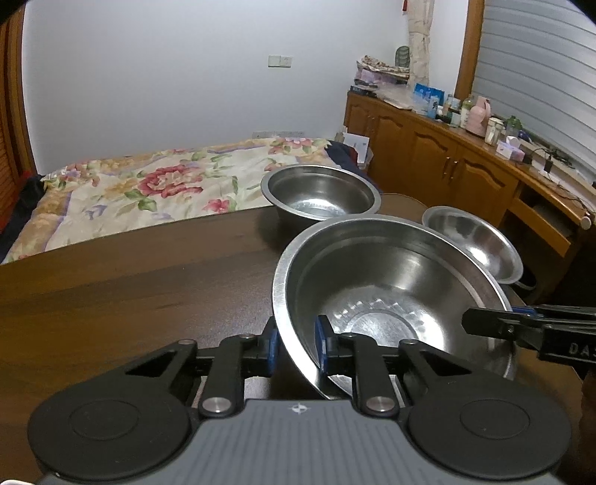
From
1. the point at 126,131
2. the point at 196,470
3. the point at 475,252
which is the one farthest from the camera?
the point at 126,131

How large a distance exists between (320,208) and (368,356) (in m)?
0.264

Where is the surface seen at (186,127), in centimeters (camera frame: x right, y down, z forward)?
(-81.5, -92.0, 165.9)

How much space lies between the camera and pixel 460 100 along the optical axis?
1368mm

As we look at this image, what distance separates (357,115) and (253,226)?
1.938 meters

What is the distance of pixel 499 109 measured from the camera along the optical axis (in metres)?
1.185

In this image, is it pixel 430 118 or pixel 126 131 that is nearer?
pixel 430 118

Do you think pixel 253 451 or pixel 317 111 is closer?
pixel 253 451

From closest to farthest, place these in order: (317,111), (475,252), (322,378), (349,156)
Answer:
1. (322,378)
2. (475,252)
3. (349,156)
4. (317,111)

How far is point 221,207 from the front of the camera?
823mm

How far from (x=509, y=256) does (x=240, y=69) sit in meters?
1.936

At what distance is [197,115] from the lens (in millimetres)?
1641

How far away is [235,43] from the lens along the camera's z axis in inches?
55.08

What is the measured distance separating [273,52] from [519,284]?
2.079 meters

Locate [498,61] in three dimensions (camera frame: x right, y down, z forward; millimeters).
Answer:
(1209, -1217, 1043)

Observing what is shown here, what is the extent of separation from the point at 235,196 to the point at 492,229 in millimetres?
768

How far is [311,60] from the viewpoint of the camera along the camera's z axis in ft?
5.394

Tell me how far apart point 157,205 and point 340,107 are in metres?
1.760

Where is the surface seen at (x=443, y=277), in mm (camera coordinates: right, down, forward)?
(118, 16, 212)

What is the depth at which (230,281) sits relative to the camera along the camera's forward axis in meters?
0.236

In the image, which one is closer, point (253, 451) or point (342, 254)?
point (253, 451)

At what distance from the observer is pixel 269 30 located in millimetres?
1404

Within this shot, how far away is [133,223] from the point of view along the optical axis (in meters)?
0.705
